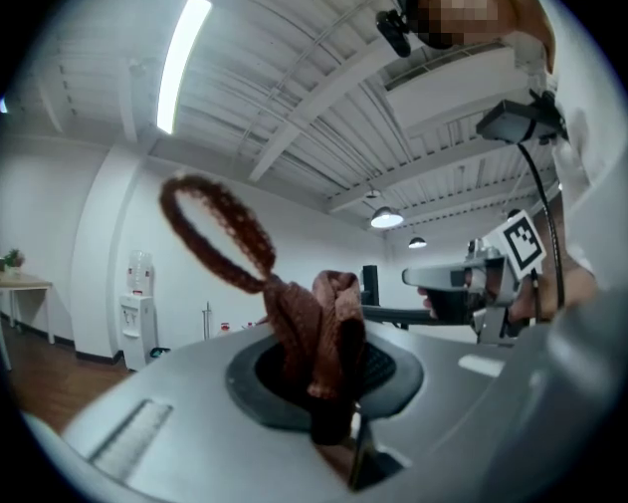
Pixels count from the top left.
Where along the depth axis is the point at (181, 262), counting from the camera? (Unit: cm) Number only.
146.9
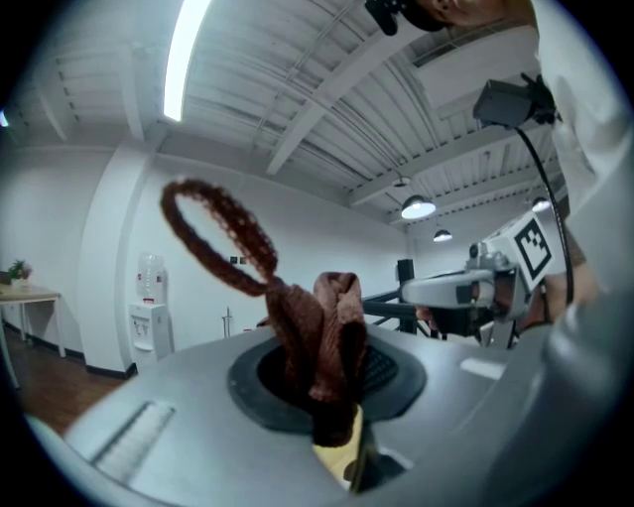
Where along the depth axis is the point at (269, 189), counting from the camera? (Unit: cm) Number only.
201.8
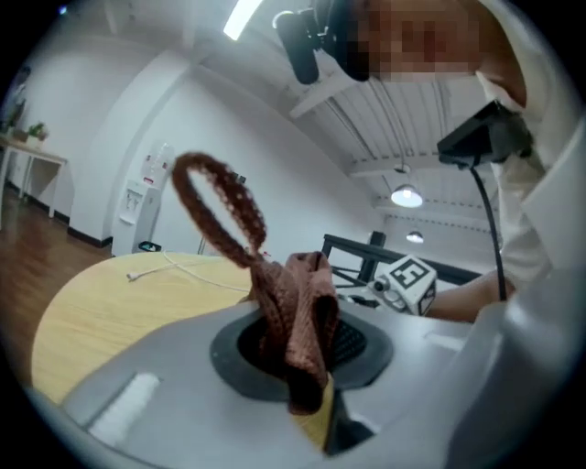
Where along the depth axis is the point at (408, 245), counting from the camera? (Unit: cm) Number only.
416.9
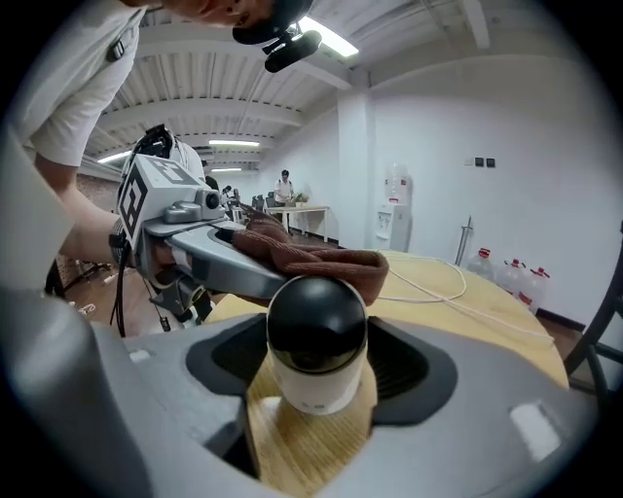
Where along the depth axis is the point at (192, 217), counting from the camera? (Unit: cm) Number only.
11.6
